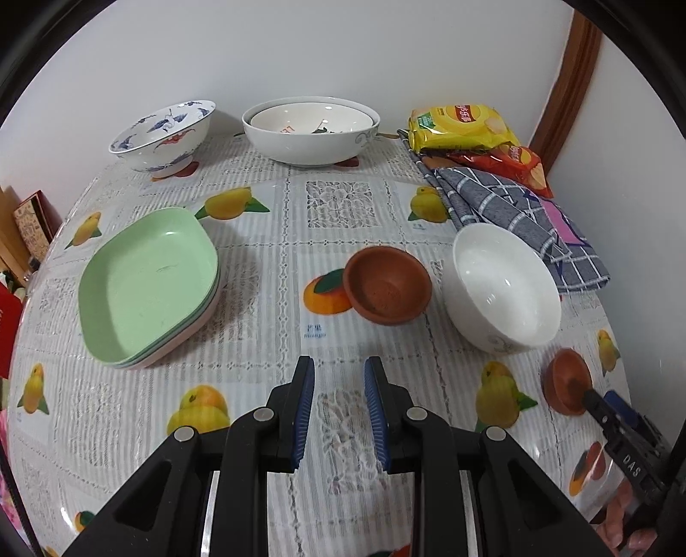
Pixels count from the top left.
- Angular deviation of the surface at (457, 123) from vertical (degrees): 59°
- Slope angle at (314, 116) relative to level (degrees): 54°
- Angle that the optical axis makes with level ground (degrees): 54°
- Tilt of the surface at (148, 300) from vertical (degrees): 89°
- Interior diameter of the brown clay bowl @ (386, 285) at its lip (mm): 63 millimetres
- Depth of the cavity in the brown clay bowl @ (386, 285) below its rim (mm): 20 millimetres
